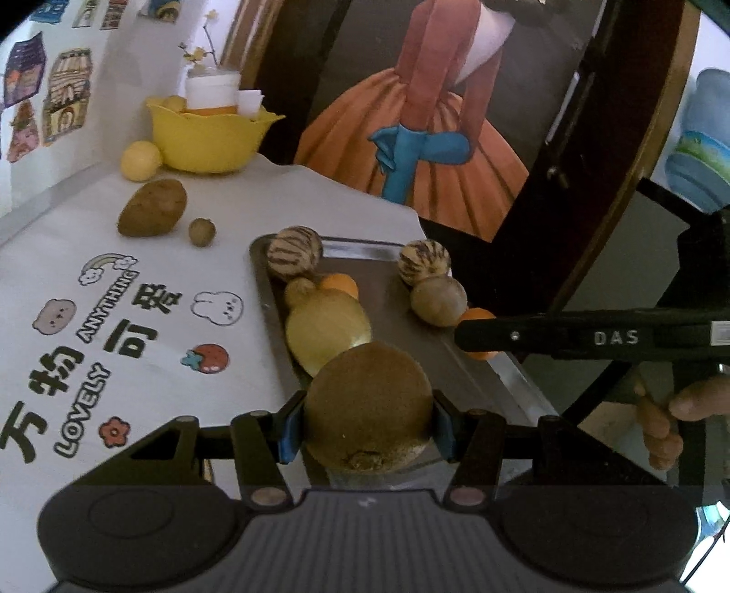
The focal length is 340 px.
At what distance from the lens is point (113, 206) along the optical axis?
0.289 metres

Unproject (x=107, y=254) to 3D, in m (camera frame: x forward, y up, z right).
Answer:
(0.233, 0.055, -0.232)

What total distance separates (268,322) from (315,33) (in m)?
0.739

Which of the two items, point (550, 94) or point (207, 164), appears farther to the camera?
point (550, 94)

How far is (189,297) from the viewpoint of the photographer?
0.237 metres

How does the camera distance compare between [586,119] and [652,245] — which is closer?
[652,245]

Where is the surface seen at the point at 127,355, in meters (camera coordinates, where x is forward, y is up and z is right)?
(0.174, -0.025, -0.152)

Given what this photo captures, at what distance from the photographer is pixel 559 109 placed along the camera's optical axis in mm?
687

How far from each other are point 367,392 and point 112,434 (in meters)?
0.140

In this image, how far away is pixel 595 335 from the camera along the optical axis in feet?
0.435

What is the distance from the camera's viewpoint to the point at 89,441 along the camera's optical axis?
0.123m

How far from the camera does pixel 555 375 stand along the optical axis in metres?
0.772

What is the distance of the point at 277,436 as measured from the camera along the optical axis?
0.102 meters

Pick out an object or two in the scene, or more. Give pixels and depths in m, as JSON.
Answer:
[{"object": "kiwi", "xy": [367, 405], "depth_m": 0.116}]

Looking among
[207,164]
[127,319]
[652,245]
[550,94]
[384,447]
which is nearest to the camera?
[384,447]

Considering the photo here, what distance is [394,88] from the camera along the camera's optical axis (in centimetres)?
67.0

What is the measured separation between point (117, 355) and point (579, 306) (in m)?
0.890

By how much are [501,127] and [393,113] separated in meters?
0.287
